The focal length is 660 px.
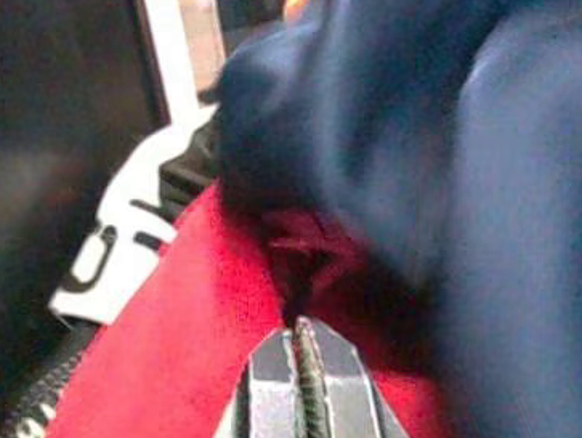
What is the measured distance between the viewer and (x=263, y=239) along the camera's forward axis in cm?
14.0

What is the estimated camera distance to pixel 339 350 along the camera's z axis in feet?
0.30

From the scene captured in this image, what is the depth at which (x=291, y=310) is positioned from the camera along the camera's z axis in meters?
0.12

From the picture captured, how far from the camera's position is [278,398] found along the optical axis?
0.278ft

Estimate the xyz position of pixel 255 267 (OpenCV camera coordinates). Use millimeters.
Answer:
(-8, 10, 139)

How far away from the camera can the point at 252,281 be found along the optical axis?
0.14 metres

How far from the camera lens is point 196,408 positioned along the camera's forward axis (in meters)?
0.11

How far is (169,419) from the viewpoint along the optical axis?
0.11 meters

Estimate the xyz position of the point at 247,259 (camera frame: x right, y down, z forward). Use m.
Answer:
(-0.009, 0.009, 0.140)

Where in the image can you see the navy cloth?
(563, 201)

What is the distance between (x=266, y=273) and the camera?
0.13 metres
